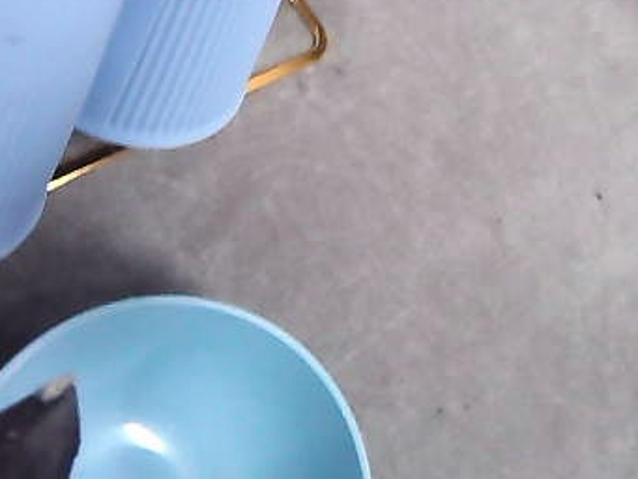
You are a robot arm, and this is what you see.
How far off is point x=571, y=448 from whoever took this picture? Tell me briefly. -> It's roughly 38.6 centimeters from the lens.
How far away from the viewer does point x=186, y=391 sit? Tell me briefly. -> Estimated at 29.0 centimeters.
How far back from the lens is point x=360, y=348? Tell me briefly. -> 35.3 centimeters.
